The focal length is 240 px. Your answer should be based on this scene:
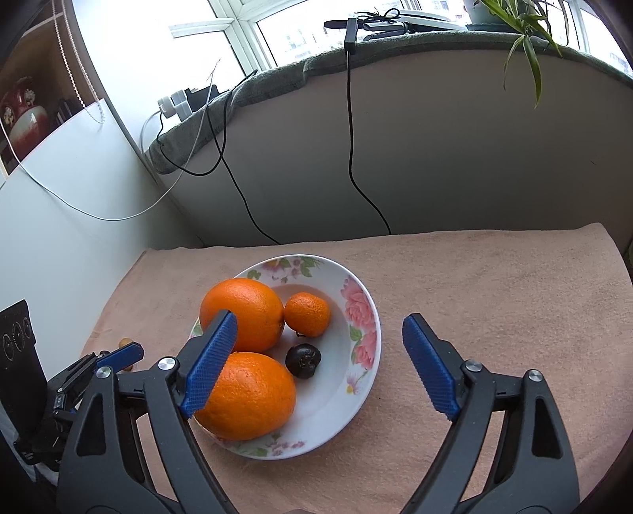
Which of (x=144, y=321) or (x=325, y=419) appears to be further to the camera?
(x=144, y=321)

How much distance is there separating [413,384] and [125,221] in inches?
24.10

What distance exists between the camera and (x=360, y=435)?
0.128 meters

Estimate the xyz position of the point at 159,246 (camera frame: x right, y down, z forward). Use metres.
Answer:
(-0.403, -0.009, 0.524)

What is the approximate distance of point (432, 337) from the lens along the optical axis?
8.8 centimetres

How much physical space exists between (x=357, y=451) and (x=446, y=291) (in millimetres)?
143

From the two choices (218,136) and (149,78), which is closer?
(218,136)

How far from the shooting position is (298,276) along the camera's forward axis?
223mm

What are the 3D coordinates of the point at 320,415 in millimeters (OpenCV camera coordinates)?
(1, 108, 133)

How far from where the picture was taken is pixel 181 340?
0.248 metres

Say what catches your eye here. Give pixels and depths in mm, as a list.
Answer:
- dark little fruit (303,360): 164 mm

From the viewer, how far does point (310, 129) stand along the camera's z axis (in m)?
0.315

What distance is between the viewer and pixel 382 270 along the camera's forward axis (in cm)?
22.1

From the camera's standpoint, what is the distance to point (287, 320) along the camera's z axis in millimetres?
183

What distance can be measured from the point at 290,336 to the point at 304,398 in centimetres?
5.8

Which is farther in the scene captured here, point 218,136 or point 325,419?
point 218,136

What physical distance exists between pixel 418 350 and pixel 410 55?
30.4cm

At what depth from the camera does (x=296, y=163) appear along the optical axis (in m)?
0.361
